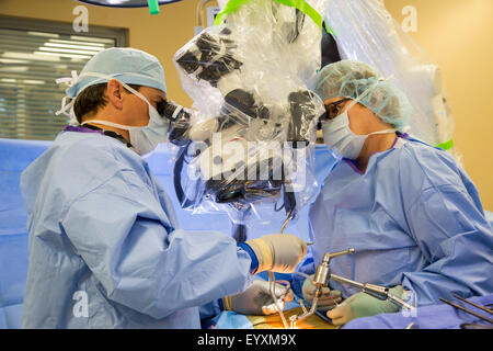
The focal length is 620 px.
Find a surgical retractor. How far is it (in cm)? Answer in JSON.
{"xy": [363, 286], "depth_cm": 134.9}
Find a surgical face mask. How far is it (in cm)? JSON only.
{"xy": [142, 133], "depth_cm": 156.9}
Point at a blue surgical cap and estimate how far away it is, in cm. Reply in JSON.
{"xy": [121, 69], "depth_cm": 155.6}
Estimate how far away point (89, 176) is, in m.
1.246
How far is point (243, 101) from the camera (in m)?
1.371
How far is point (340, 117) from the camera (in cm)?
175.7
